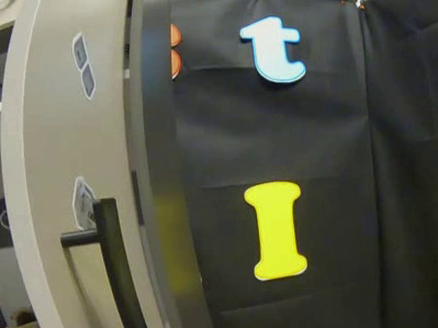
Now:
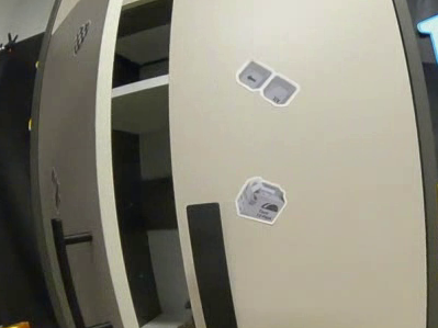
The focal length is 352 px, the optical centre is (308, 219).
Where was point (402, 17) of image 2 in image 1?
[133, 38]
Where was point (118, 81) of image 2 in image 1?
out of view
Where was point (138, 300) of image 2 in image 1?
out of view
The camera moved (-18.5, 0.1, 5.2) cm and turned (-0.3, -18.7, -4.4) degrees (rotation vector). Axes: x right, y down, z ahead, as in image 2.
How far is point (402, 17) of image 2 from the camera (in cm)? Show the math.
Match in image 1: (133, 38)
Lens distortion: too large to triangulate
Estimated depth ≈ 33.9 cm
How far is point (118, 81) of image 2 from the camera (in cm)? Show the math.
Match in image 1: out of view, so can't triangulate
Estimated depth ≈ 55.5 cm
